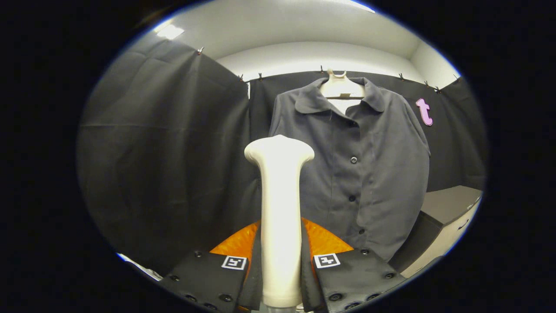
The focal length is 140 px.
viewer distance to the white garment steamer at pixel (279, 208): 4.5 inches.
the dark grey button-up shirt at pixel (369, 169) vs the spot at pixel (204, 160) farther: The spot at pixel (204, 160).
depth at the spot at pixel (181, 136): 22.1 inches.
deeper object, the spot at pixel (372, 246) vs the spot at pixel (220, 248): The spot at pixel (372, 246).
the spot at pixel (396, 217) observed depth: 9.3 inches.
